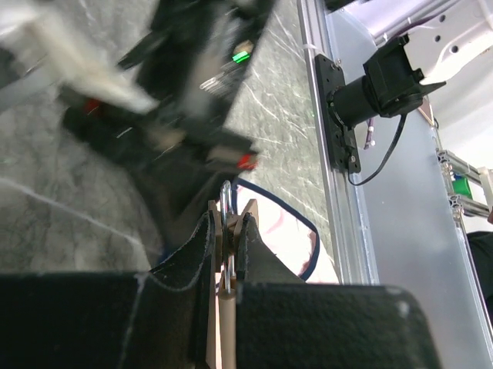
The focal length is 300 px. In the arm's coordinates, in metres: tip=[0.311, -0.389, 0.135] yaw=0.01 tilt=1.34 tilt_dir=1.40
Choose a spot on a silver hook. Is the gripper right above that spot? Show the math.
Silver hook: pixel (225, 200)
Spot straight below the gripper: (146, 254)
Gap right in the picture ≈ -0.007 m, after correcting for the viewing angle (in raw pixels, the point is right of the landing spot)
Gap up in the picture ≈ 0.009 m
Picture right, in the arm's axes = (cos(yaw), sin(yaw)) = (cos(0.01), sin(0.01)) = (1.000, 0.010)
Picture up, in the arm's axes = (-sin(yaw), cos(yaw)) = (-0.010, 1.000)
Move = gap right × picture right + gap up × picture up = -0.007 × (1.000, 0.010) + 0.009 × (-0.010, 1.000) = (-0.007, 0.009) m
Goal = tip + move = (0.311, -0.389) + (-0.007, 0.009) = (0.304, -0.380) m
Length of the move = √((-0.007)² + 0.009²) = 0.011 m
Lined up (within 0.02 m)? 0.011 < 0.02, so yes
